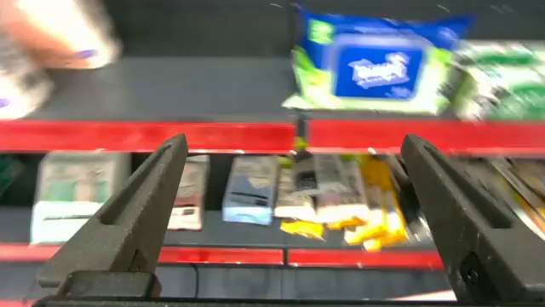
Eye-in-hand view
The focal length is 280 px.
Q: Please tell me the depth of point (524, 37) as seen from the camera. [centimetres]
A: roughly 46.8 centimetres
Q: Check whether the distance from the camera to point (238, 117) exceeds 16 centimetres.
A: yes
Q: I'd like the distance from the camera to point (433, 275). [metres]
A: roughly 0.913 metres
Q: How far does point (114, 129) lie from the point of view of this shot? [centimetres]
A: roughly 34.7 centimetres
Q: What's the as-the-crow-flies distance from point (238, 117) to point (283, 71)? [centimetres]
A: roughly 12.0 centimetres
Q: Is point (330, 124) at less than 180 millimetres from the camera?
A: no
